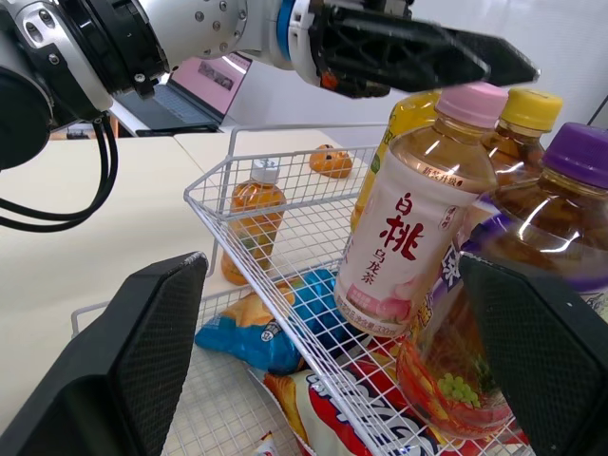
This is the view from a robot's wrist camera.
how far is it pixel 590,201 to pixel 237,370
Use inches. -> 12.2 in
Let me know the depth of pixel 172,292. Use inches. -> 3.0 in
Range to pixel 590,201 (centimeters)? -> 13.7 cm
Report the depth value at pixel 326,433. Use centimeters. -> 26.2 cm
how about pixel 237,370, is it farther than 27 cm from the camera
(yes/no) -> Yes
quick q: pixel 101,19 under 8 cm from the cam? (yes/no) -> No
